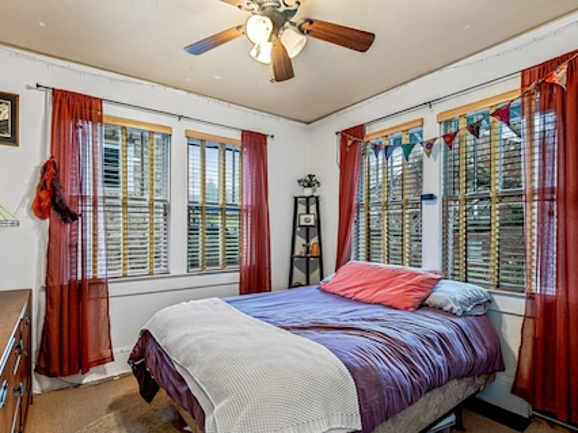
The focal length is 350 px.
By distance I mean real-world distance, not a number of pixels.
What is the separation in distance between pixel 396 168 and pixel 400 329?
5.77 ft

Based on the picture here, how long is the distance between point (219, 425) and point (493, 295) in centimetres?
220

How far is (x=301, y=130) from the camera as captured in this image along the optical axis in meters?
4.29

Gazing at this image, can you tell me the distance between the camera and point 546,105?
2.26 metres

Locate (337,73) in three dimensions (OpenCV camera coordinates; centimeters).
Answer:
(41, -119, 302)

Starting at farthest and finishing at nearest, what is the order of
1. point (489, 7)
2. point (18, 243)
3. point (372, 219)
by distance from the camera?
point (372, 219), point (18, 243), point (489, 7)

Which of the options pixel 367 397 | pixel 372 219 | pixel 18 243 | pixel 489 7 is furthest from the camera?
pixel 372 219

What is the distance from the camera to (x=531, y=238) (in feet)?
7.49

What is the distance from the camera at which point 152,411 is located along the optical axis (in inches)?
92.7

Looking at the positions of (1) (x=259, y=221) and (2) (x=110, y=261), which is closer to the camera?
(2) (x=110, y=261)

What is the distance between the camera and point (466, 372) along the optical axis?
6.51 feet

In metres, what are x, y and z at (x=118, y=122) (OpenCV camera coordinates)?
(-1.47, -0.80, 3.08)

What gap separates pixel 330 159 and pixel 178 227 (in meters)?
1.83

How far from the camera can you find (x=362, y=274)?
9.76 ft

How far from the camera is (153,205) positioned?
3.27 meters

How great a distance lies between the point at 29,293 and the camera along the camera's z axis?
2.39 m

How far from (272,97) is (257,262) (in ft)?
5.55

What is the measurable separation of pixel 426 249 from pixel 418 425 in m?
1.53

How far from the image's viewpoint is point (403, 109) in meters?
3.23

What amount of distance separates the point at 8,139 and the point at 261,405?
8.90ft

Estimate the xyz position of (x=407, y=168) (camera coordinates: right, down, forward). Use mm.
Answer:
(1086, -420, 3190)

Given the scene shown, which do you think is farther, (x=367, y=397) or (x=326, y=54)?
(x=326, y=54)

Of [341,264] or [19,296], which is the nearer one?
[19,296]
